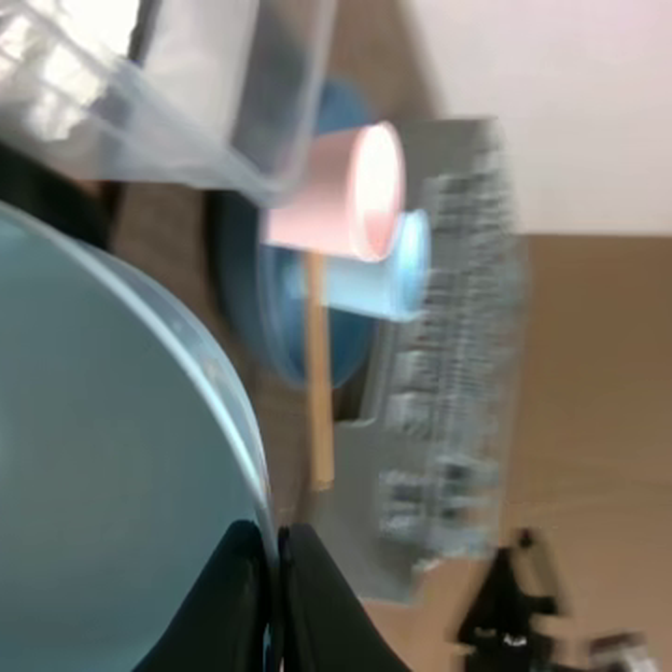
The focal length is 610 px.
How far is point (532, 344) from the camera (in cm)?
109.9
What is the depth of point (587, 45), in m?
0.648
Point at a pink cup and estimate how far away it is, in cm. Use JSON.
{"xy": [336, 221], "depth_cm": 32.5}
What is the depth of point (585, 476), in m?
1.018
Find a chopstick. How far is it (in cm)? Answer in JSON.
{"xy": [320, 450], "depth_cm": 37.6}
